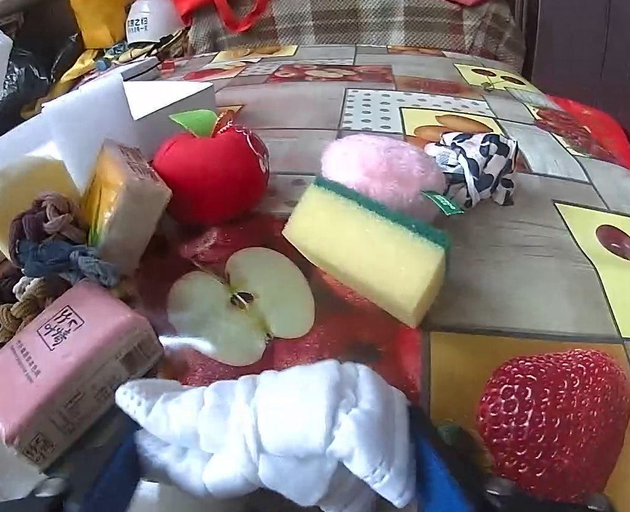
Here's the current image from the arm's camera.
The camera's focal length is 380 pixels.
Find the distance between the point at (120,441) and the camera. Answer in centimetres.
The depth is 7.7 cm.
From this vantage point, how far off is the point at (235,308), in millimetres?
Looks like 159 mm.
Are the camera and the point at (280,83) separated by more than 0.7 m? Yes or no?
no
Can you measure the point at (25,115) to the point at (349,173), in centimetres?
My estimate is 137.5 cm.
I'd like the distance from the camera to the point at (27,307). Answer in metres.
Estimated at 0.141 m.
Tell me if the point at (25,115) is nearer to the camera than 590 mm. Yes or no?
no
